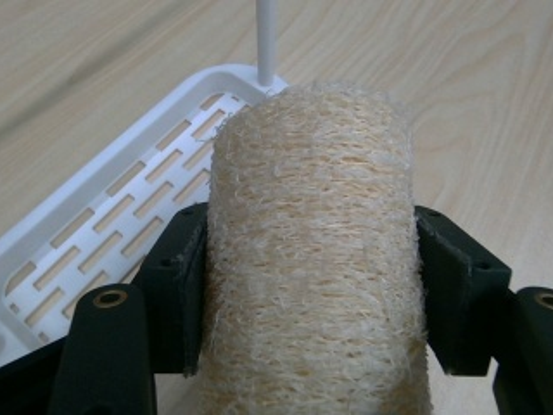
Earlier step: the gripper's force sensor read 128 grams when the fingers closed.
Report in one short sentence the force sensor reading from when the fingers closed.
The force sensor read 128 grams when the fingers closed.
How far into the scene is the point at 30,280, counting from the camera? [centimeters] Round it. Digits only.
15
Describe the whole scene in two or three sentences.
A black two-fingered gripper holds a pale, fibrous loofah-like cylinder in the foreground. Behind it, a white slotted tray or basket with a thin white upright post sits on a light wood-grain surface.
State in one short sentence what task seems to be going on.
The gripper seems to be picking up or placing a loofah near a white slotted basket.
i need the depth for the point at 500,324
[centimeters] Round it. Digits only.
7
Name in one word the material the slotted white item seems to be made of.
Plastic
